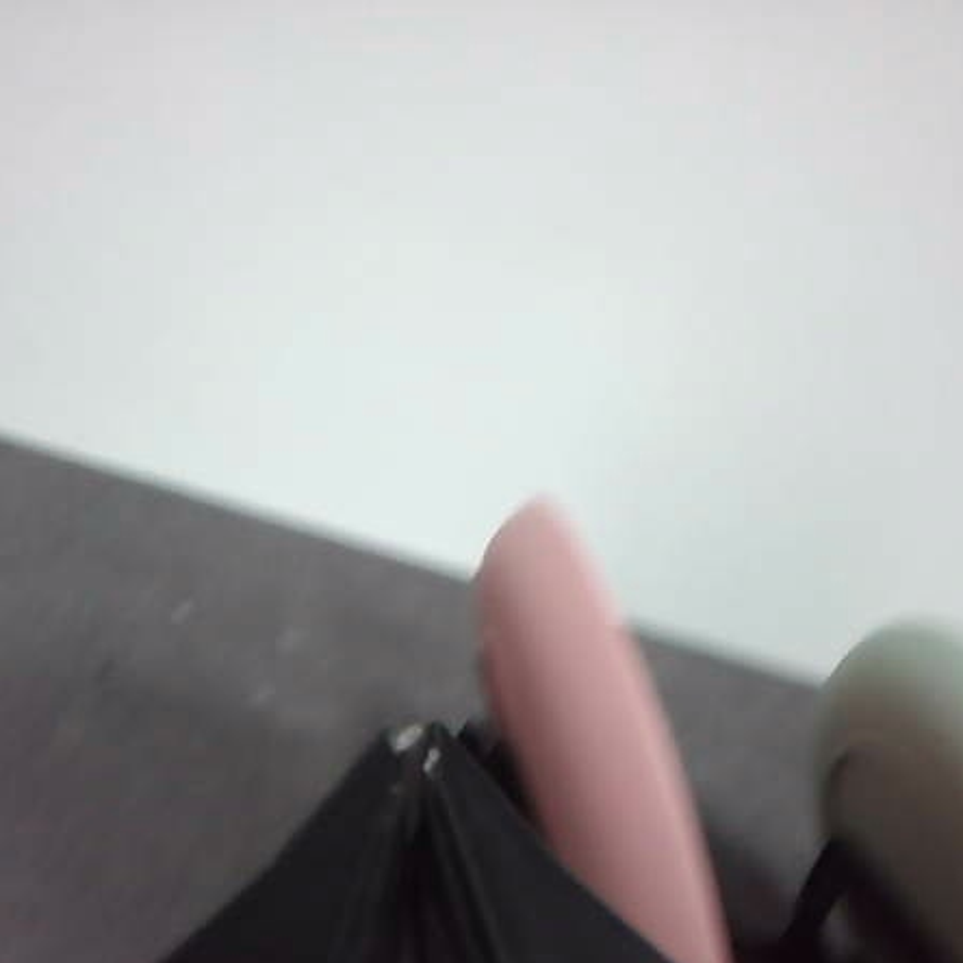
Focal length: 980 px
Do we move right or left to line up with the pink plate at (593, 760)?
Confirmed: right.
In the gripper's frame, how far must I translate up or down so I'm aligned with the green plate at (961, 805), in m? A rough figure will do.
Move the gripper 0.12 m down.
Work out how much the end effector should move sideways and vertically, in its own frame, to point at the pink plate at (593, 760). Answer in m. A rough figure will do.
You'd move 0.04 m right and 0.05 m down.
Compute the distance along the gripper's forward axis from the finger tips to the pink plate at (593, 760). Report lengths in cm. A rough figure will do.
I'd say 7 cm.
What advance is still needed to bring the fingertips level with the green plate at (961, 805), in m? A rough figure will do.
0.16 m more.
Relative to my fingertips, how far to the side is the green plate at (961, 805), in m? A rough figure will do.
0.17 m right, more or less.
